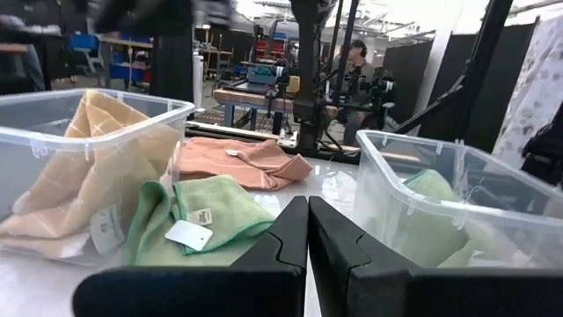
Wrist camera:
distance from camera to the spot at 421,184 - 31.6 cm.
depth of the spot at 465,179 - 45.4 cm.
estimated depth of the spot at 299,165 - 58.1 cm.
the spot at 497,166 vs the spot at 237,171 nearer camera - The spot at 497,166.
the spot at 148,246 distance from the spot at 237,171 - 28.6 cm.
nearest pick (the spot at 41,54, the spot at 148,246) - The spot at 148,246.
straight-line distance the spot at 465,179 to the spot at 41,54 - 483.1 cm.
